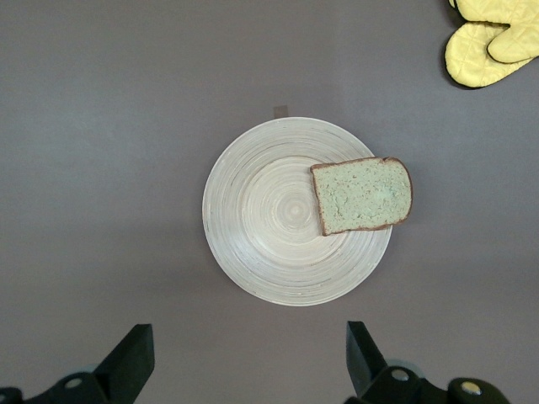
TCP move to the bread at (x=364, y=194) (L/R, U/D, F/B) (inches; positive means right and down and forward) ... 5.8, -2.0, 13.0
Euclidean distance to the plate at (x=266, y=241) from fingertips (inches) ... 15.1
